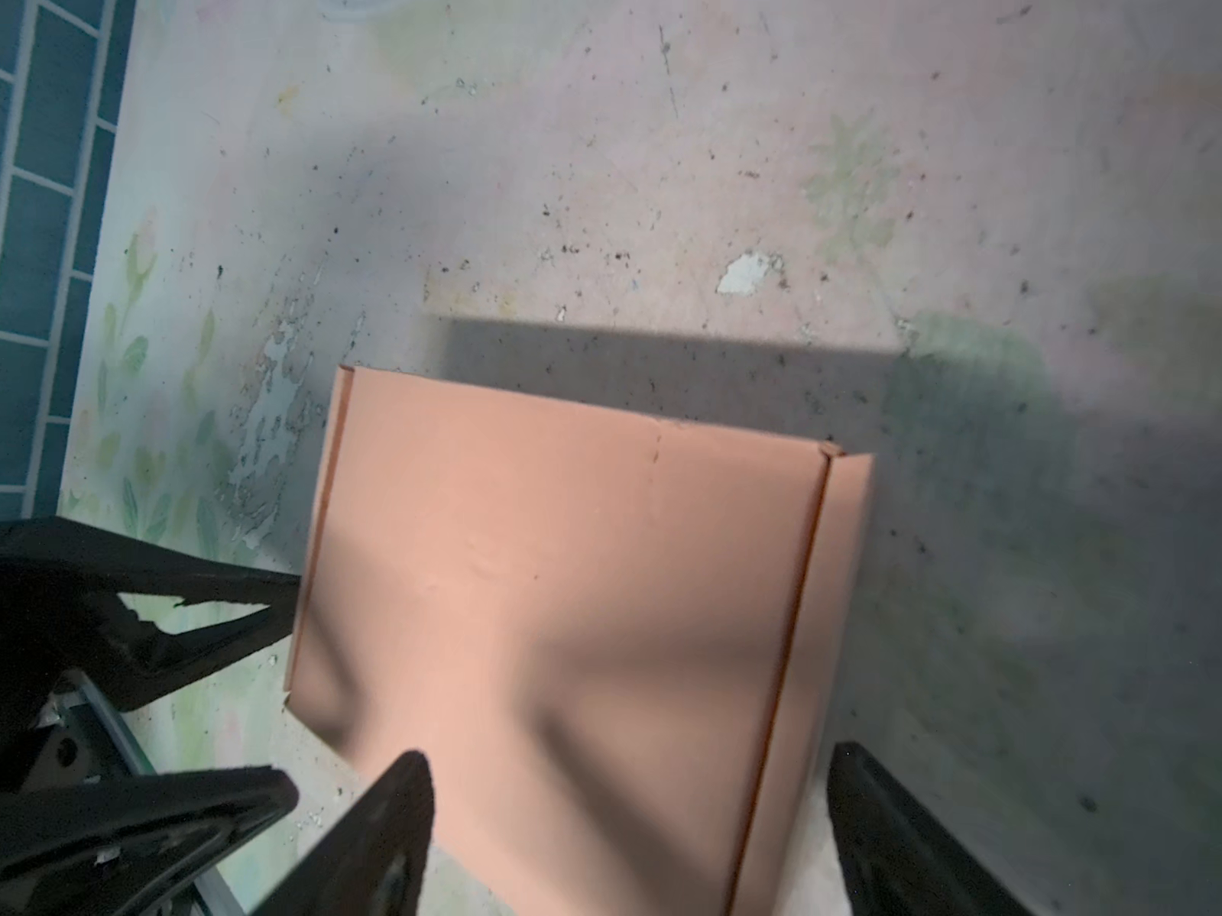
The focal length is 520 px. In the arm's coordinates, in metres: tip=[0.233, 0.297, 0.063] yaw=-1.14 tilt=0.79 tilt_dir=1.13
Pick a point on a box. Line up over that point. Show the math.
Box: at (577, 586)
Spot straight below the gripper: (636, 761)
Gap right in the image ≈ -0.014 m
Gap up in the image ≈ 0.030 m
Image right, in the arm's axes = (cos(yaw), sin(yaw)) = (cos(-1.14), sin(-1.14)) = (0.418, -0.909)
Image up, in the arm's axes = (-sin(yaw), cos(yaw)) = (0.909, 0.418)
Move = gap right × image right + gap up × image up = -0.014 × (0.418, -0.909) + 0.030 × (0.909, 0.418) = (0.021, 0.025) m
Goal = tip + move = (0.233, 0.297) + (0.021, 0.025) = (0.254, 0.322) m
Length of the move = √(0.021² + 0.025²) = 0.033 m
Lined up to begin with (within 0.02 m)? 0.033 ≥ 0.02, so no
